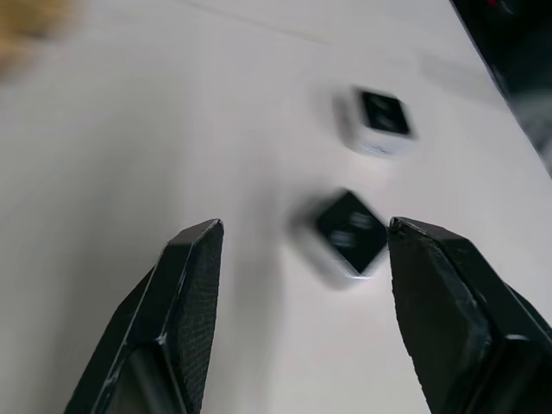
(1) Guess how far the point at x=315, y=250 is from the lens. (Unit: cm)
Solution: Approx. 19.2 cm.
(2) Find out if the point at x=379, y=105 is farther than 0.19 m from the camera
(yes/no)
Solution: Yes.
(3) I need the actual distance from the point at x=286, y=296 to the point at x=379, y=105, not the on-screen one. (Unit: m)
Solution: Approx. 0.168 m.
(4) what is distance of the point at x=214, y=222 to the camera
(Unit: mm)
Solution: Approx. 95 mm.
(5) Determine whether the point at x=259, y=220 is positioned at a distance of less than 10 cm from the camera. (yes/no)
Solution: No.
